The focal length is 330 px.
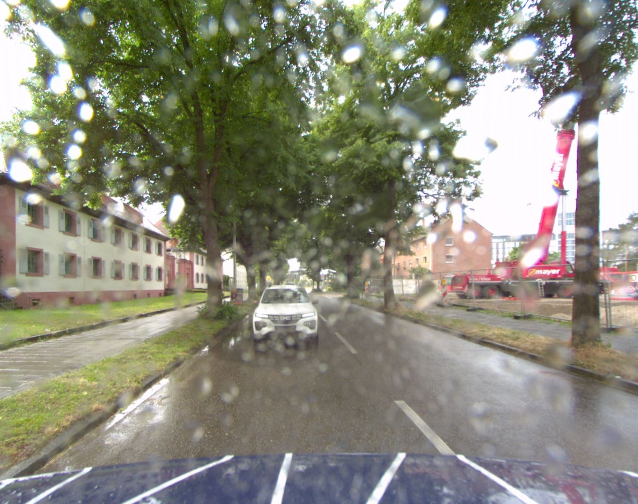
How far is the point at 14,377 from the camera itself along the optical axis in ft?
16.7

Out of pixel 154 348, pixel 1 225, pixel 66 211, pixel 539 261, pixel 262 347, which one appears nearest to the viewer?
pixel 154 348

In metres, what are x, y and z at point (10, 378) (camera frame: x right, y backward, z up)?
(-5.18, -5.01, -2.11)

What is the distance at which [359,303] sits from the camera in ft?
81.5

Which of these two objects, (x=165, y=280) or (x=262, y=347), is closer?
(x=262, y=347)

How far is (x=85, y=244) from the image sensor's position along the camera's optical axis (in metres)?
23.6

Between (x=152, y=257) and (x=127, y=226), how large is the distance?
6368 mm

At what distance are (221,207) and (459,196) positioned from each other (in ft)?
39.2

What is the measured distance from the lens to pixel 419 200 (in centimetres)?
2087

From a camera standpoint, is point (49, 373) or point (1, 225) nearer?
point (49, 373)

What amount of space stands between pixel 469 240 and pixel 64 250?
52.8m

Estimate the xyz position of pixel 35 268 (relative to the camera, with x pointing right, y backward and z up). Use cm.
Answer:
(-1726, -1895, -97)

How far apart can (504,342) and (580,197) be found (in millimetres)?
3743

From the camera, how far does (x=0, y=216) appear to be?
1671 cm

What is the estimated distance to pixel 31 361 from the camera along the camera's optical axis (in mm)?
6198

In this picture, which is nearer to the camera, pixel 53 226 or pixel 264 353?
pixel 264 353

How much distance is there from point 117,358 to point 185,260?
43422mm

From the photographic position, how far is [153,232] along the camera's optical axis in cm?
3504

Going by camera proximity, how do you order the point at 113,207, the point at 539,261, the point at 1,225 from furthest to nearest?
the point at 539,261
the point at 113,207
the point at 1,225

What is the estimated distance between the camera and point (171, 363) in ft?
20.3

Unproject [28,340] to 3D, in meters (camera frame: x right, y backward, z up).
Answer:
(-7.16, -7.48, -2.17)

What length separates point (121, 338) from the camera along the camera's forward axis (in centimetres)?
897

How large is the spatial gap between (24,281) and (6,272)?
136 centimetres
